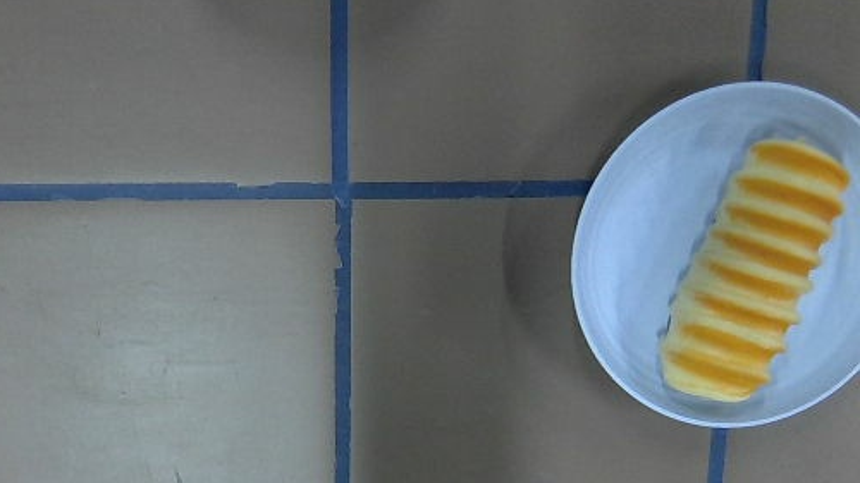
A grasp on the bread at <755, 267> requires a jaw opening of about 6.0 centimetres.
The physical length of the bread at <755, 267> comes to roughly 15.0 centimetres.
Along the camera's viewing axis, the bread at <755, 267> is 44.5 centimetres out.
